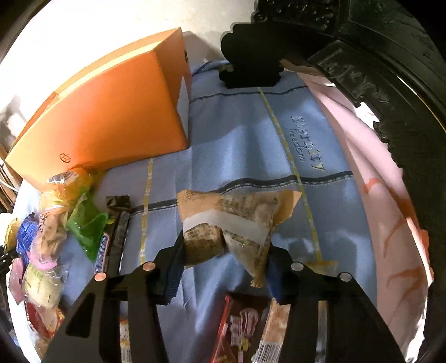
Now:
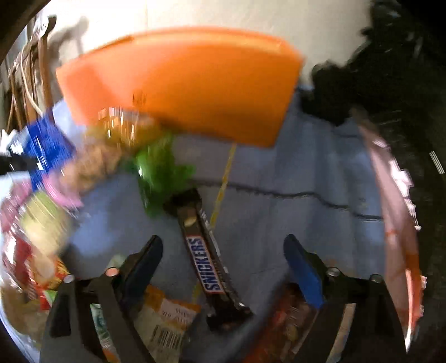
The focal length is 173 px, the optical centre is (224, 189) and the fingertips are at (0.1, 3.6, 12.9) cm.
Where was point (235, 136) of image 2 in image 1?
[149, 152]
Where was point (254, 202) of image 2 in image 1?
[175, 216]
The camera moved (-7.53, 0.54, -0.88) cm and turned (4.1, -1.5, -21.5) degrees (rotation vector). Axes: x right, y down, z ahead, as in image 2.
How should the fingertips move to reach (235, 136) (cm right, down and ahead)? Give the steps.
Same point in image 1: (149, 152)
Lens distortion: too large to triangulate
Estimated depth ≈ 19.3 cm
Right of the camera ≈ 1.3 cm
Down from the camera ≈ -6.1 cm
Offset = (right, down, depth) - fingertips = (1.3, -6.1, 19.3) - (0.1, 3.6, 12.9) = (1.2, -9.7, 6.4) cm
Between the fingers? no
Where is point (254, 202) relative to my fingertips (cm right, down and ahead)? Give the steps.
Same point in image 1: (175, 216)
Lens distortion: small
With the camera's turn undone = (175, 216) rotated by (-4.1, 1.5, 21.5) degrees = (171, 209)
Disparity in x = 171 - 254 = -83 px
Pixels from centre = 171 - 224 = -53 px
Depth = (focal length · move right - pixels from centre · move ahead) / disparity = (173 · (-7.53) - (-53) · (-0.88)) / (-83) = (-1302.69 - 46.64) / (-83) = -1349.33 / (-83) = 16.3 cm
Right of the camera = (x - centre x) · depth / focal length = (254 - 224) · 16.3 / 173 = 2.8 cm
Down from the camera = (y - centre y) · depth / focal length = (202 - 189) · 16.3 / 173 = 1.2 cm
Offset = (right, down, depth) - fingertips = (2.8, 1.2, 16.3) - (0.1, 3.6, 12.9) = (2.7, -2.4, 3.4) cm
Between the fingers? no
